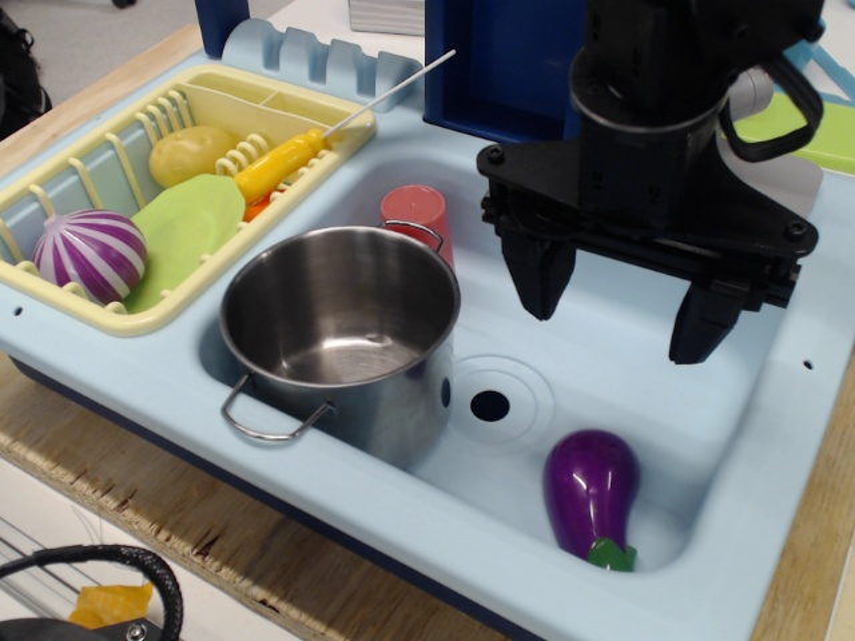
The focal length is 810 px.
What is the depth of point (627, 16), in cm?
18.4
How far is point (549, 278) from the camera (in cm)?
28.6
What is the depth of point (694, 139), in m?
0.217
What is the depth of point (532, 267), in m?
0.273
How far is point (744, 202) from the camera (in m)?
0.236
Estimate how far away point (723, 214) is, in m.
0.234
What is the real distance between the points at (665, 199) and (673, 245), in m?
0.032
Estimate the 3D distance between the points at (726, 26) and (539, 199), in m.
0.095
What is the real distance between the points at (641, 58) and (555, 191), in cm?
6.6
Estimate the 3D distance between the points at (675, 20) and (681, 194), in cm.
6.3
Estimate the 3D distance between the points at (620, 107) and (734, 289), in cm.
7.1
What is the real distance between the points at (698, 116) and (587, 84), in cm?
2.9
